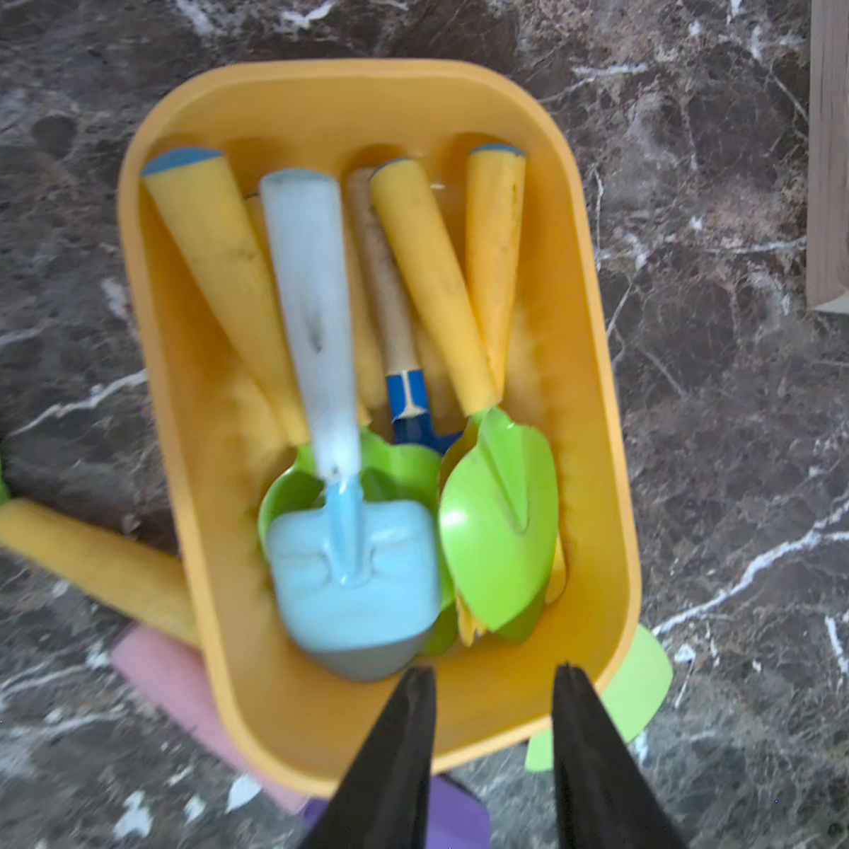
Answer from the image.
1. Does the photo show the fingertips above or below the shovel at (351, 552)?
Below.
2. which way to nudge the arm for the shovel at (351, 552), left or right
Left.
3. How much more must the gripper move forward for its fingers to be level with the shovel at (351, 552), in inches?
3.5 inches.
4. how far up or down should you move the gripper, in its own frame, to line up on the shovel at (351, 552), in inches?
1.7 inches down.
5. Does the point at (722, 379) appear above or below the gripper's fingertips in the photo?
Above.
